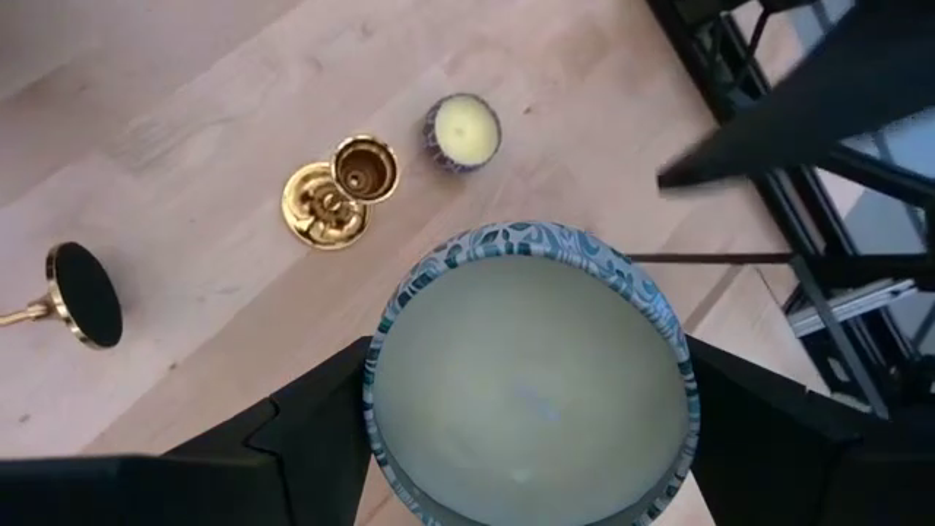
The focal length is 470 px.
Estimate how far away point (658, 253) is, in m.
0.50
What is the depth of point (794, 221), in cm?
56.6
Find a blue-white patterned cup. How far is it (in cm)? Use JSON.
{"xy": [533, 411], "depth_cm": 9.0}
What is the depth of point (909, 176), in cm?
44.4
